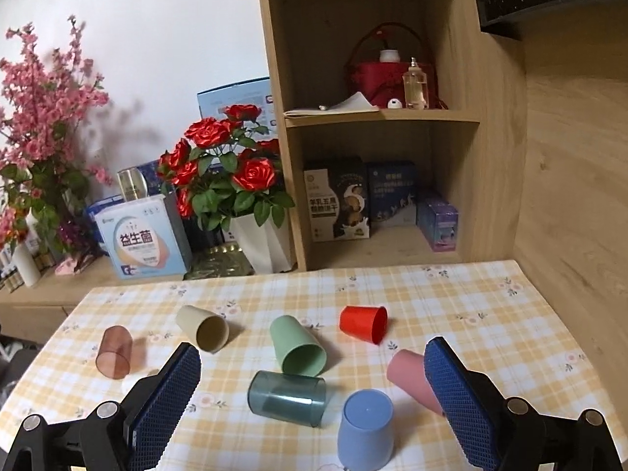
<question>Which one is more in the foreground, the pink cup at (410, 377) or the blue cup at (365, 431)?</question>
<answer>the blue cup</answer>
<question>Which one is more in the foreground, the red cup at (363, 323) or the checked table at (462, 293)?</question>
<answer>the red cup</answer>
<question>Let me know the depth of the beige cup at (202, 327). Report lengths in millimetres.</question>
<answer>530 millimetres</answer>
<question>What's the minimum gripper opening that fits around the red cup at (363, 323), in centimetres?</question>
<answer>5.7 centimetres</answer>
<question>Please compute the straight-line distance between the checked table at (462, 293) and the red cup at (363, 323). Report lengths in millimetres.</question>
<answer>258 millimetres</answer>
